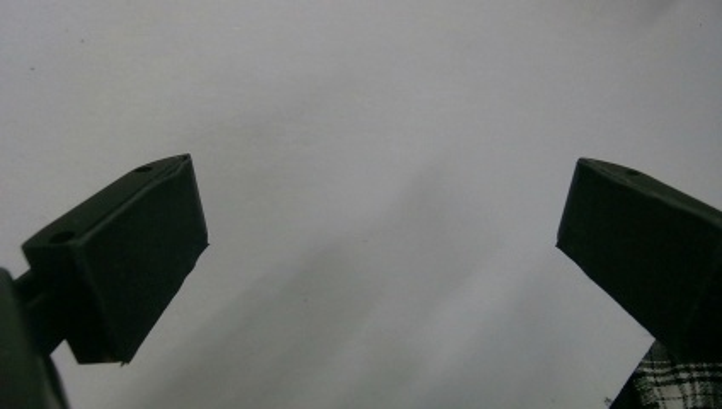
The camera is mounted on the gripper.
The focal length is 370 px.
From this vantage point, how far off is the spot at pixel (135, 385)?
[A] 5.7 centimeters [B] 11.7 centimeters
B
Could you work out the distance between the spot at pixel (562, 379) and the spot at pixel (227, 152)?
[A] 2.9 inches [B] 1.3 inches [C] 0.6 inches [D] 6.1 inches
D
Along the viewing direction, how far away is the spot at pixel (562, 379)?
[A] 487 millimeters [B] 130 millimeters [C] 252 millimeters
B
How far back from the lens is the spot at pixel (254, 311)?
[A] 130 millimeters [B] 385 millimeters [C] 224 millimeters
A
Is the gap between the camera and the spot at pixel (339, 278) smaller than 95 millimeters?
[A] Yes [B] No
B
